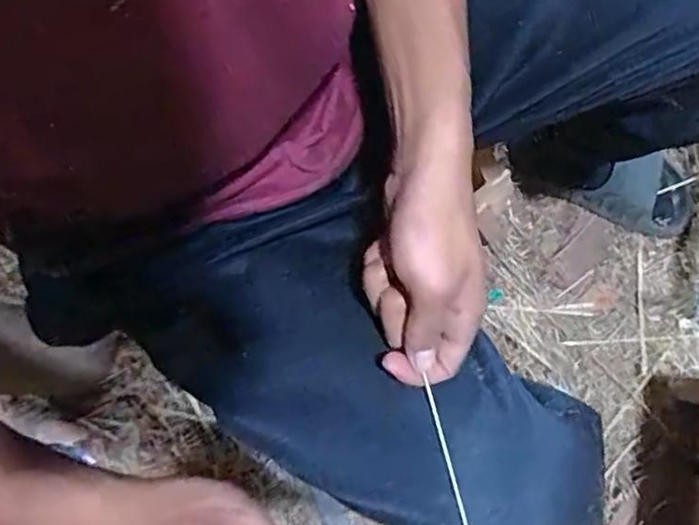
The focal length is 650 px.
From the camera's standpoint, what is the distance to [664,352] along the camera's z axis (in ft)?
2.54

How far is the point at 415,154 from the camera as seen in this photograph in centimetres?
35.2

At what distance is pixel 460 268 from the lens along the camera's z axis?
1.119ft

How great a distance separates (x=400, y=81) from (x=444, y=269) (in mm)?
111

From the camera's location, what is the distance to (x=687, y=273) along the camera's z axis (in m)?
0.82

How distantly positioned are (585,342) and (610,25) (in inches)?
17.70

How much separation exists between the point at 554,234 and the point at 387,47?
57.6cm

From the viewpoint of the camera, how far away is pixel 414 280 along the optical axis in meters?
0.34

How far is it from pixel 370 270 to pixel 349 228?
3.71 inches

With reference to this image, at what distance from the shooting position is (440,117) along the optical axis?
34.9 centimetres

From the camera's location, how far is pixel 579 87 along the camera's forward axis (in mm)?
528

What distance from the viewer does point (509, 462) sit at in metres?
0.37

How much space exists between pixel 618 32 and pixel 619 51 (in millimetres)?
17

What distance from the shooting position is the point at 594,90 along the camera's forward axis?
526mm

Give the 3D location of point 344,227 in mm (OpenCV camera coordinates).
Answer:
(1, -26, 473)

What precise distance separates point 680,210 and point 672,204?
0.047 ft

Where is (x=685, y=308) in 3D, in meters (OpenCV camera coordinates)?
(0.447, 0.062, 0.799)

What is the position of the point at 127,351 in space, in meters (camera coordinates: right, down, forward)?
(-0.269, 0.110, 0.909)
